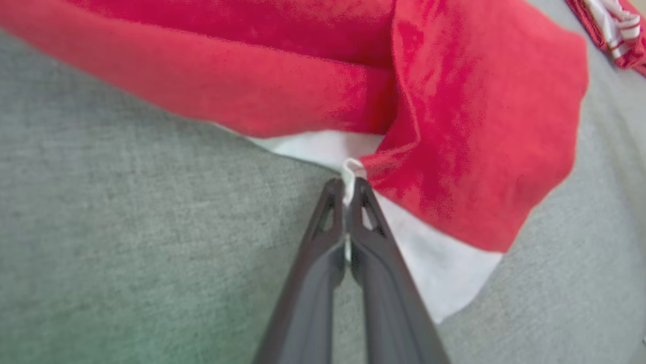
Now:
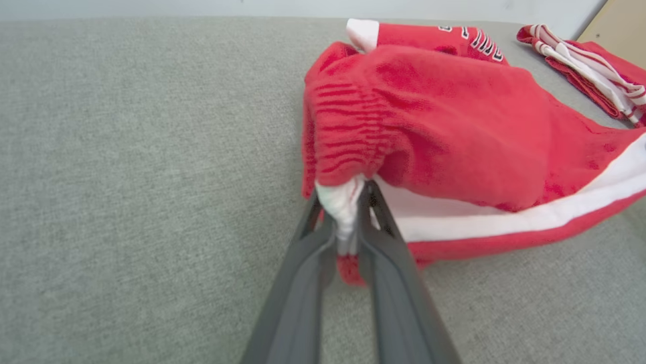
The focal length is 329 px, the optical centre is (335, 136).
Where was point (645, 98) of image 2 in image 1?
[636, 31]
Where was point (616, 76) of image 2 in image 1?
[613, 4]
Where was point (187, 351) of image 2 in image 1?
out of view
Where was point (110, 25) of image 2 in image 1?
out of view
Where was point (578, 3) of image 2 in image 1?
out of view
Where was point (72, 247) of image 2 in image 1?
out of view
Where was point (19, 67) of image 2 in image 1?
out of view
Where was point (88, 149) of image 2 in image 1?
out of view
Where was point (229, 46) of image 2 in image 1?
out of view
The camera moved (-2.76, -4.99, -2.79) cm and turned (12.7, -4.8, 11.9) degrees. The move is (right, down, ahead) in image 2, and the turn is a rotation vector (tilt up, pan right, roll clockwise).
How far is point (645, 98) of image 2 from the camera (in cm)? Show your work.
In image 1: (636, 31)
Lens distortion: too large to triangulate
Depth by eye ≈ 30.6 cm
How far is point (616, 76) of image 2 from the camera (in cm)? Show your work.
In image 1: (613, 4)
Lens distortion: too large to triangulate
Depth by eye ≈ 33.9 cm
